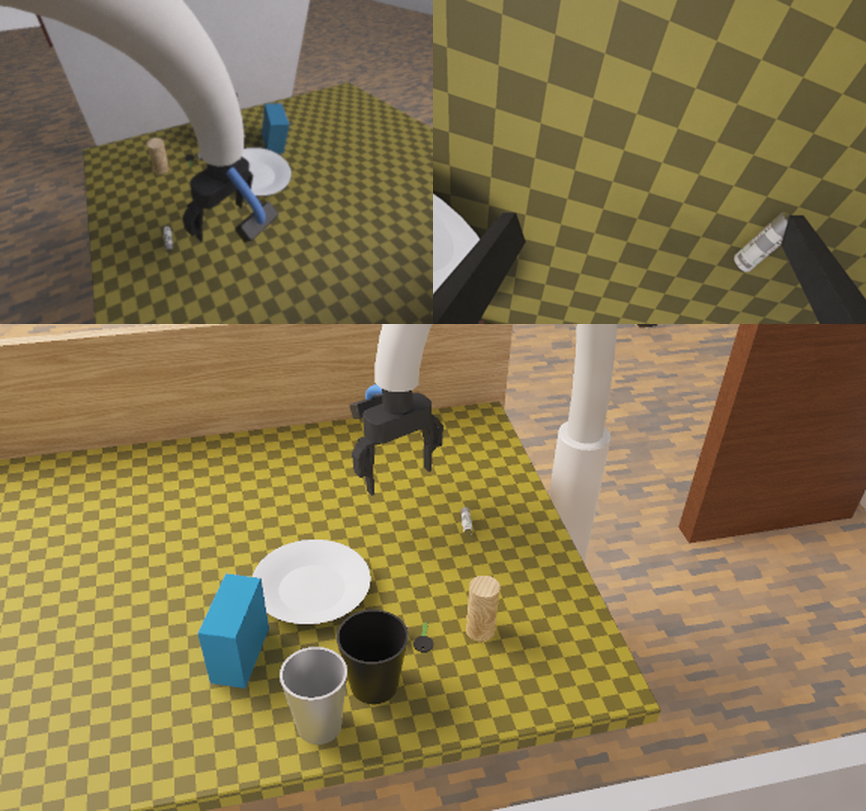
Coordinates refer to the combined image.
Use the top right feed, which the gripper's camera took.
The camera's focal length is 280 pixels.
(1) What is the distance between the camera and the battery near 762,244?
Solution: It's roughly 7.2 in from the lens.
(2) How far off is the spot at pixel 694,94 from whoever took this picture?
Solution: The depth is 5.7 in.
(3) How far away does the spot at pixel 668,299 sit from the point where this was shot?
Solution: Depth: 9.4 in.
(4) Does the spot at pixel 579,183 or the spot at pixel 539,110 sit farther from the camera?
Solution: Probably the spot at pixel 579,183.
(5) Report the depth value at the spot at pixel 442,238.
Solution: Approximately 8.0 in.
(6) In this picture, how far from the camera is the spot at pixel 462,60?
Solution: About 5.6 in.
